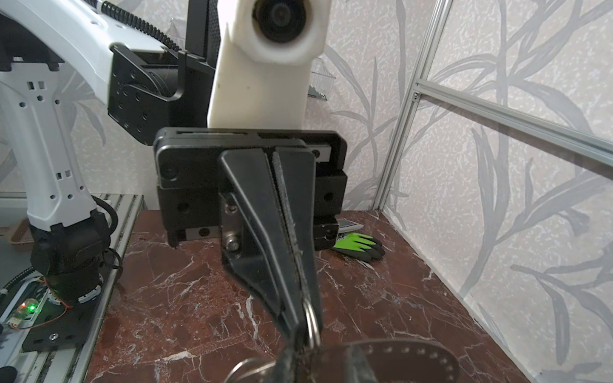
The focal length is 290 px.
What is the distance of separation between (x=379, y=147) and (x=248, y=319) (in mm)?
634

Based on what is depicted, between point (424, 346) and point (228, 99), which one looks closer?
point (424, 346)

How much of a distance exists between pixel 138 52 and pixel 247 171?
0.641 ft

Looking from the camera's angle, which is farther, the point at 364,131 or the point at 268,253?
the point at 364,131

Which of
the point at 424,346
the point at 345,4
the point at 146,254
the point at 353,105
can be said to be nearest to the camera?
the point at 424,346

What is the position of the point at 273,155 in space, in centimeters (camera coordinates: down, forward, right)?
(-1.7, 14.3, -1.6)

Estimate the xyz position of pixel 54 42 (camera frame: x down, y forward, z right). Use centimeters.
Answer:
(-12.1, 25.9, -21.8)

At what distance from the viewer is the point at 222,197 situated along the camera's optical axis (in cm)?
13.8

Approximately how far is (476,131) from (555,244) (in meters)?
0.281

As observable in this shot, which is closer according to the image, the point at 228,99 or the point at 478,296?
the point at 228,99

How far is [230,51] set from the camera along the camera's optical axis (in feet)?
0.423

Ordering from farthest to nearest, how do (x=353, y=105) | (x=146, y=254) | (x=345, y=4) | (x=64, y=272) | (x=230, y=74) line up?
(x=353, y=105) → (x=345, y=4) → (x=146, y=254) → (x=64, y=272) → (x=230, y=74)

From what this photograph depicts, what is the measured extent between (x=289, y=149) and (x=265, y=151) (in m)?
0.012

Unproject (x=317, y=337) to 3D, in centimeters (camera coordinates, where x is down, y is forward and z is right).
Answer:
(4.5, 9.5, 0.4)

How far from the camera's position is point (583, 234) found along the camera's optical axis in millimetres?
475

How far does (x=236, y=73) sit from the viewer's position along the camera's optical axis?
13.7 centimetres

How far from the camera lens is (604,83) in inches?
17.89

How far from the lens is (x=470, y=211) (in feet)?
2.234

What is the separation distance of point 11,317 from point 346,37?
0.824 meters

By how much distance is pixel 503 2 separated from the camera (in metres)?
0.617

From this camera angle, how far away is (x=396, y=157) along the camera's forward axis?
0.924m

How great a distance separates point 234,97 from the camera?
0.480ft

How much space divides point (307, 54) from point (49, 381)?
0.509 metres
